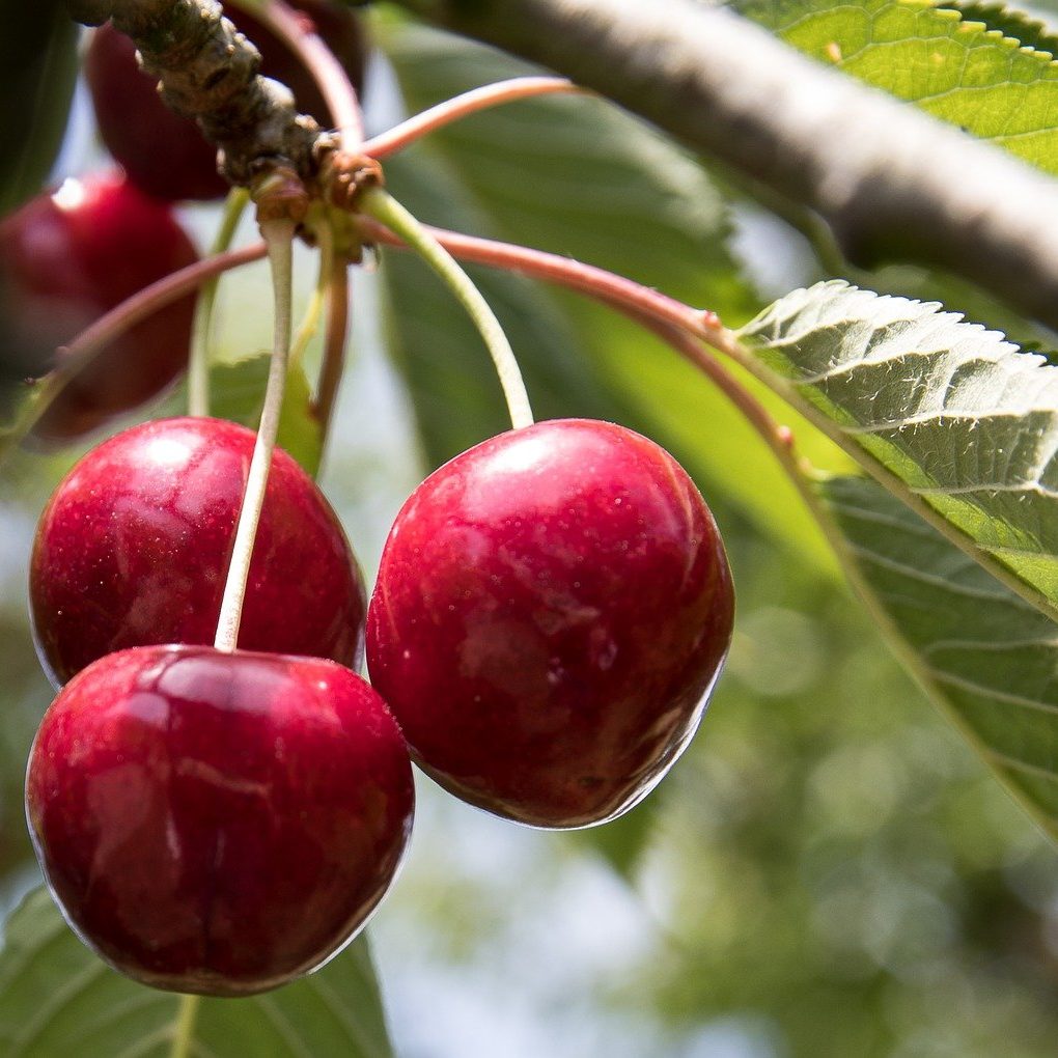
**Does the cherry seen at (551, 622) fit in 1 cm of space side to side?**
no

